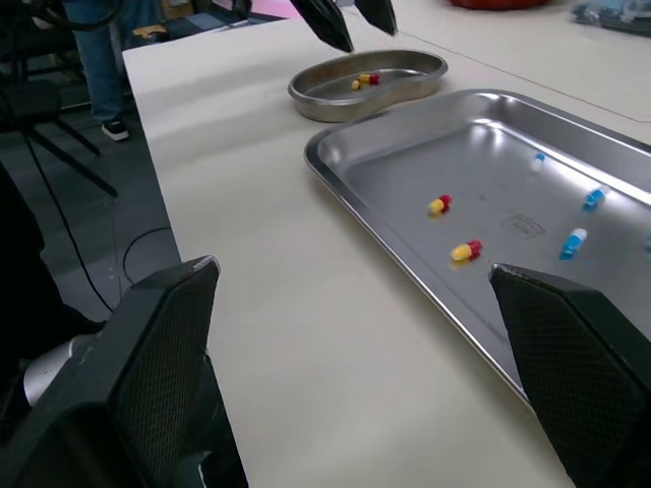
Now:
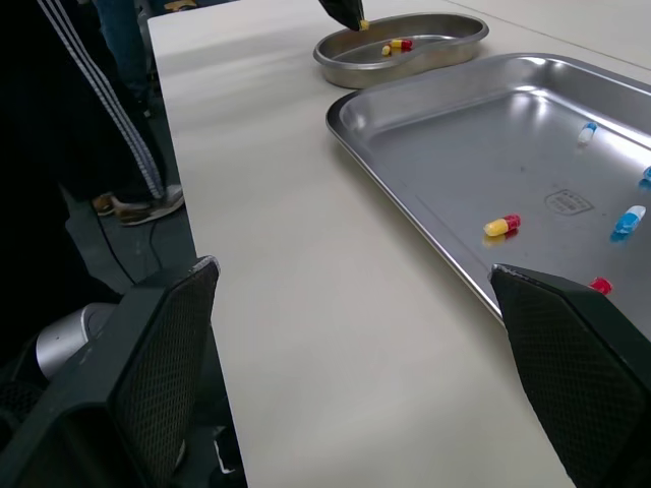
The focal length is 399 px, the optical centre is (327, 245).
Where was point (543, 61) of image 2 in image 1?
[497, 96]
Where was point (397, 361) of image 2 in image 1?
[379, 378]
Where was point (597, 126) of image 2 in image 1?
[545, 156]
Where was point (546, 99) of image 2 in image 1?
[501, 130]
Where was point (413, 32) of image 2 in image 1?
[379, 65]
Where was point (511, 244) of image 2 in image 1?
[474, 266]
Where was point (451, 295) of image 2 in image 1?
[423, 315]
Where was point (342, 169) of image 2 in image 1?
[320, 200]
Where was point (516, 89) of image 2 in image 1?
[474, 122]
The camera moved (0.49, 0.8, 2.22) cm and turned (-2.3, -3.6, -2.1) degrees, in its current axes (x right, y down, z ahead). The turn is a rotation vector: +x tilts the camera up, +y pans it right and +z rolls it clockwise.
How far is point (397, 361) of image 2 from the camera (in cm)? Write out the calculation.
Match in image 1: (379, 378)
Lens distortion: small
Corrected for the turn = (379, 378) rotated by (2.3, 3.6, 2.1) degrees = (399, 364)
Shift in y = 364 - 361 = 3 px, too small to triangulate
Depth by eye ≈ 17.1 cm
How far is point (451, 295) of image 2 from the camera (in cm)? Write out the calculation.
Match in image 1: (423, 315)
Lens distortion: small
Corrected for the turn = (423, 315) rotated by (2.3, 3.6, 2.1) degrees = (447, 304)
Shift in y = 304 - 295 = 9 px, too small to triangulate
Depth by eye ≈ 19.4 cm
